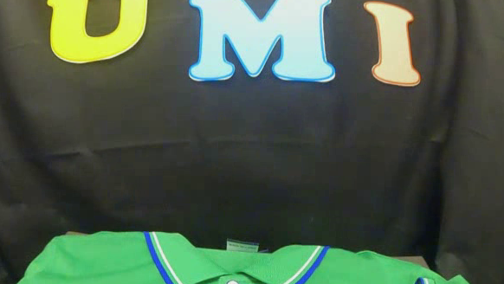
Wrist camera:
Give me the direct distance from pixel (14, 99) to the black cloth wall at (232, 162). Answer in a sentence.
That's roughly 66.5 cm.
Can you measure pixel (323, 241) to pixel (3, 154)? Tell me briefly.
Close to 102.0 cm.
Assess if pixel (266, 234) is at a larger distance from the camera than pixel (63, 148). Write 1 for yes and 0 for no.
1
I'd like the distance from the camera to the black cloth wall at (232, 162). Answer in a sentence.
It's roughly 72.9 cm from the lens.
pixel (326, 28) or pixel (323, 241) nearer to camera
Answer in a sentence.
It looks like pixel (326, 28) is nearer.
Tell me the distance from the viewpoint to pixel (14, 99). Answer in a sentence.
Pixel (14, 99) sits about 58.8 cm away.
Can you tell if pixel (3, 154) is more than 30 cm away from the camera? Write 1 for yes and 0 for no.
1
